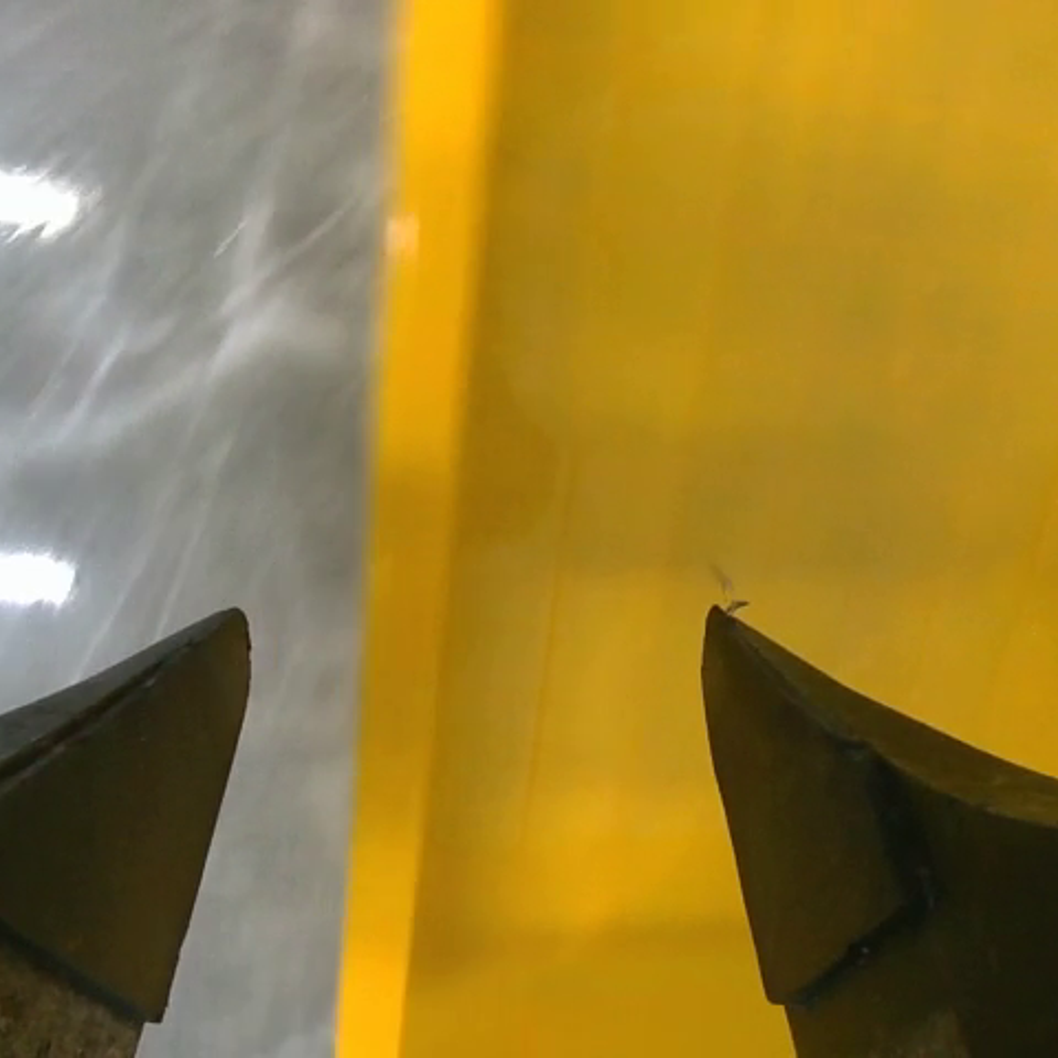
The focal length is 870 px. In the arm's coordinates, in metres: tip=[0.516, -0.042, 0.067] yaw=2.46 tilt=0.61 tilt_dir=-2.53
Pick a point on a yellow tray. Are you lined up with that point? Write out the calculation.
Yellow tray: at (419, 441)
Going straight down, the gripper lands at: (441, 548)
Gap right in the picture ≈ -0.004 m
Gap up in the picture ≈ 0.024 m
Picture right, in the arm's axes = (cos(yaw), sin(yaw)) = (cos(2.46), sin(2.46)) = (-0.777, 0.630)
Picture up, in the arm's axes = (-sin(yaw), cos(yaw)) = (-0.630, -0.777)
Move = gap right * picture right + gap up * picture up = -0.004 * (-0.777, 0.630) + 0.024 * (-0.630, -0.777) = (-0.012, -0.021) m
New position = tip + move = (0.516, -0.042) + (-0.012, -0.021) = (0.504, -0.063) m
Distance to move = sqrt((-0.012)^2 + (-0.021)^2) = 0.024 m
Lined up (within 0.02 m)? 0.024 >= 0.02, so no
